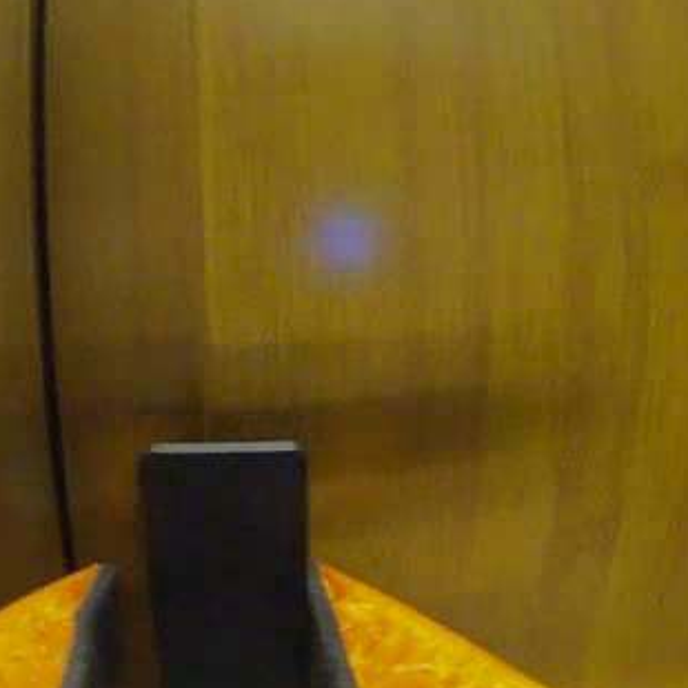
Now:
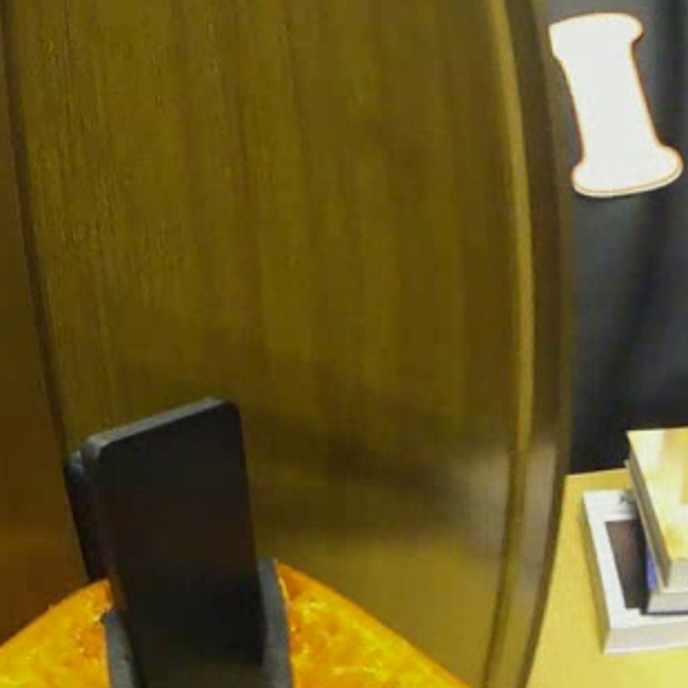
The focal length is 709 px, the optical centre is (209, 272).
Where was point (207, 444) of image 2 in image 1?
moved
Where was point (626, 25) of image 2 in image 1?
hidden
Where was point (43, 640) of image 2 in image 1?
on the gripper
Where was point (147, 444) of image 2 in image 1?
moved
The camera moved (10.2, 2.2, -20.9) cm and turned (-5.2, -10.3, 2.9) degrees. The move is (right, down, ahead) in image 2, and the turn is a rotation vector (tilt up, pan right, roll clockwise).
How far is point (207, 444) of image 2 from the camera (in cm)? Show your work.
In image 1: it moved, so can't triangulate
Depth by eye ≈ 13.5 cm
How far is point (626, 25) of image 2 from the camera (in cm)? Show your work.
In image 1: hidden, so can't triangulate
Depth by eye ≈ 94.3 cm
